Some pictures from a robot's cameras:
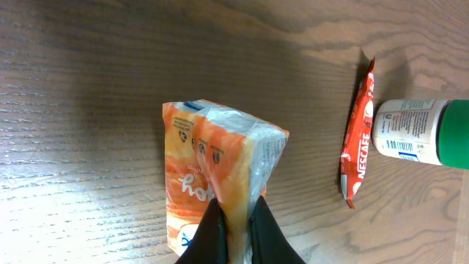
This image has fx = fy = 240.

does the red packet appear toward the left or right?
right
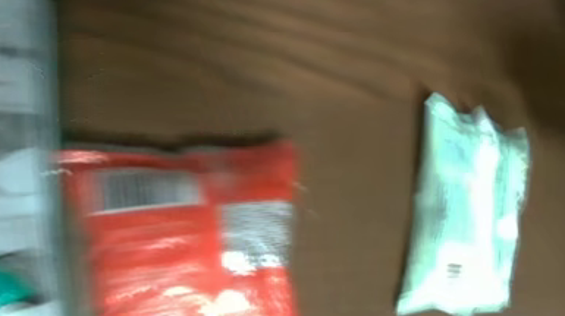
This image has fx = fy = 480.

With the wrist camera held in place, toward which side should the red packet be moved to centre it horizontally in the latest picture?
right
